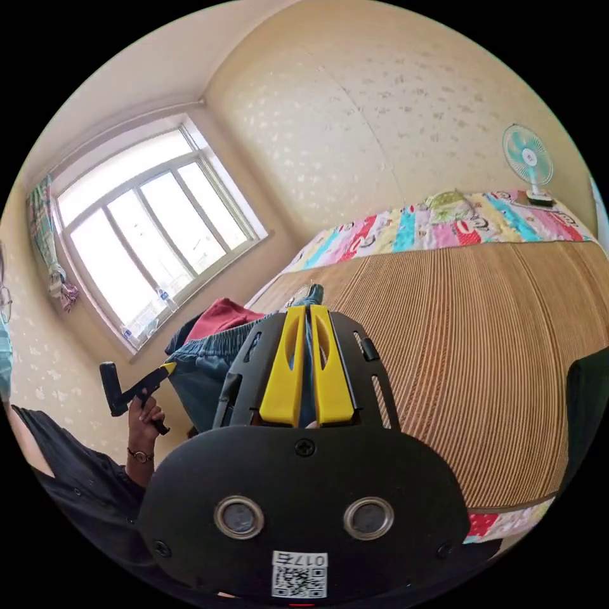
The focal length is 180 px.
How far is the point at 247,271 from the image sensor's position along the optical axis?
5.654 ft

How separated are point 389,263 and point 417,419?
2.086 ft

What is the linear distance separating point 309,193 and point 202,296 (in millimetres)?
1432

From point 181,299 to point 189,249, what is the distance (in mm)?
508

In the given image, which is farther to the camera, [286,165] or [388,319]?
[286,165]

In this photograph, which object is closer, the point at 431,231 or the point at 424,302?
the point at 424,302

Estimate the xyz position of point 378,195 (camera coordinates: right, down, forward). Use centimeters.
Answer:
(60.8, -94.8, 122.8)

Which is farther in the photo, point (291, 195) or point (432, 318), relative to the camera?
point (291, 195)

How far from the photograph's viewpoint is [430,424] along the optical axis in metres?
0.243

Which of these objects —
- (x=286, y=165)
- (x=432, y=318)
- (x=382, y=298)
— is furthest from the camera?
(x=286, y=165)

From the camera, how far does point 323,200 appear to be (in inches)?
60.08

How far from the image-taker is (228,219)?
1.747 metres

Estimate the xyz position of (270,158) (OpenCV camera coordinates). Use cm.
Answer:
(-36.3, -156.6, 143.3)

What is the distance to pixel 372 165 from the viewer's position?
106.3cm

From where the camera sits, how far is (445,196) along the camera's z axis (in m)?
0.824

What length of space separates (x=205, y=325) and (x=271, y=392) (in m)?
0.678

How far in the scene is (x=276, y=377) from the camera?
0.235ft

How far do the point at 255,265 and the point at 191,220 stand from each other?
85.3cm

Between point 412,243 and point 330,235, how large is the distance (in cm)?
92.2

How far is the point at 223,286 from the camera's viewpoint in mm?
1582

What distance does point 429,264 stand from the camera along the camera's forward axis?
58.3cm

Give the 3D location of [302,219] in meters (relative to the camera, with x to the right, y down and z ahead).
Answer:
(-0.028, -0.994, 1.821)

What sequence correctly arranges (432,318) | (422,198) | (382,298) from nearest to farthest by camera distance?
(432,318) < (382,298) < (422,198)
